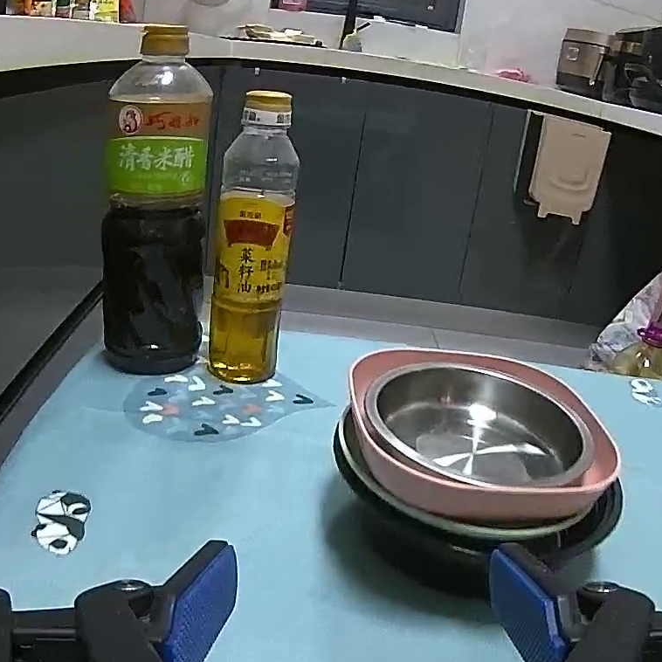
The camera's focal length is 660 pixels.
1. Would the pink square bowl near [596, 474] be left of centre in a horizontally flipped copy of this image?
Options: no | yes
yes
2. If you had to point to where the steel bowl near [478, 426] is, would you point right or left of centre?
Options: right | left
right
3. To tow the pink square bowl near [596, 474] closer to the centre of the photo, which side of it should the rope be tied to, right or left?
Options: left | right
left
